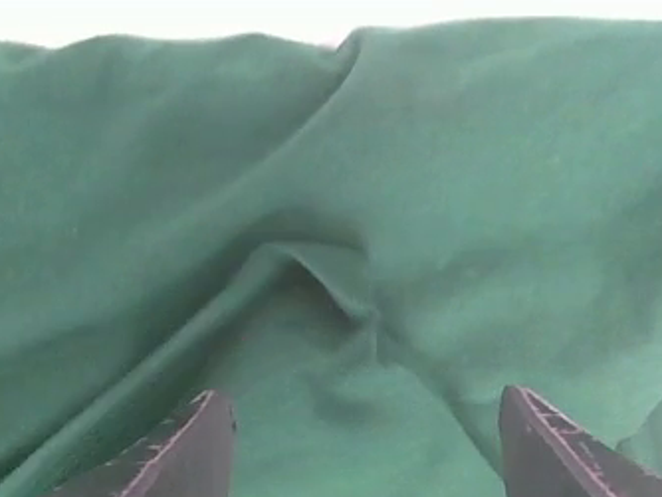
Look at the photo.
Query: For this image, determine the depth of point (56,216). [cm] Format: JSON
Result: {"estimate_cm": 18}
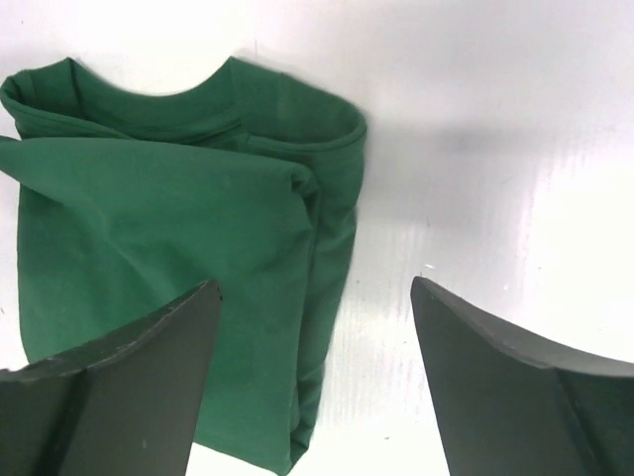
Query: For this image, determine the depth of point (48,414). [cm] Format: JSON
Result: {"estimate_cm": 6}
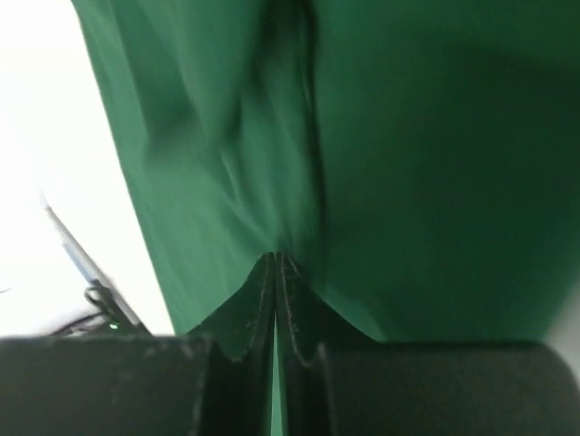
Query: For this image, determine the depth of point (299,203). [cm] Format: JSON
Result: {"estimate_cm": 13}
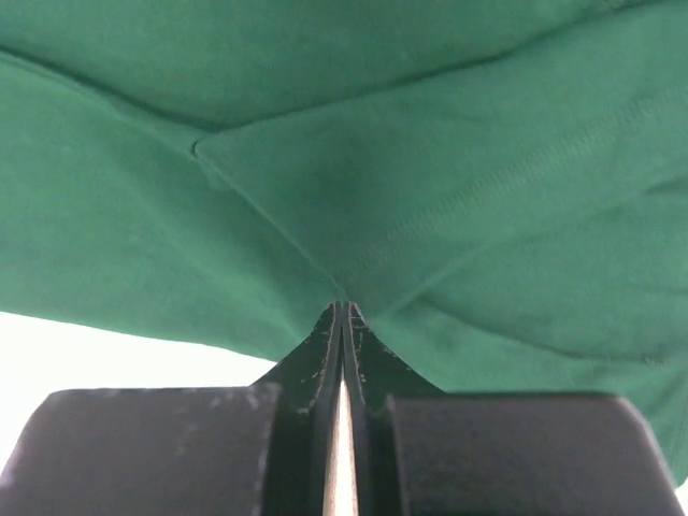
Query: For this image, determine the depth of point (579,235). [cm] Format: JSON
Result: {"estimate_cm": 16}
